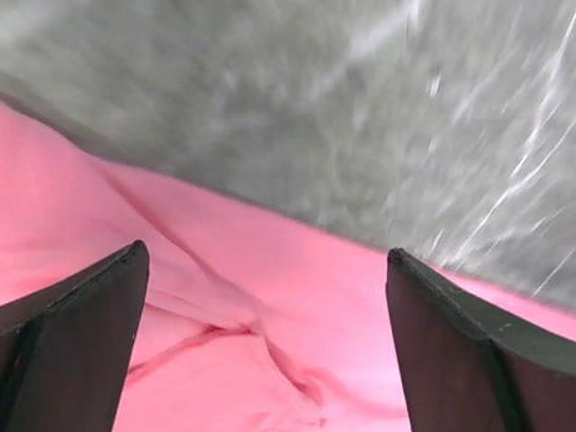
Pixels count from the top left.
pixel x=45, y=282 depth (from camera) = 200mm
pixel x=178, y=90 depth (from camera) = 199mm
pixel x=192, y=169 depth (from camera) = 216mm
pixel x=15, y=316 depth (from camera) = 91mm
